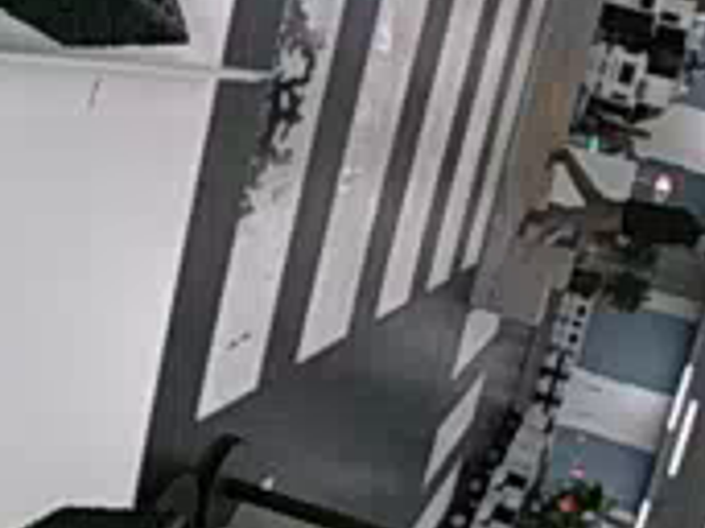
(1) Please tell me the depth of pixel (509,22) as seen from the camera.
1: 1.08m
2: 2.36m
3: 5.16m
4: 0.49m
Solution: 3: 5.16m
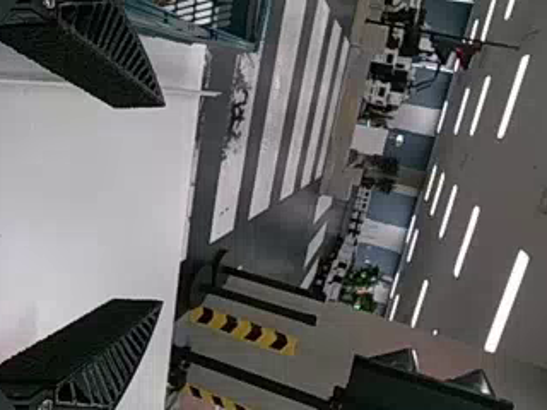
(2) Please tell me the depth of pixel (441,178) as seen from the camera.
1: 6.57m
2: 10.21m
Solution: 2: 10.21m
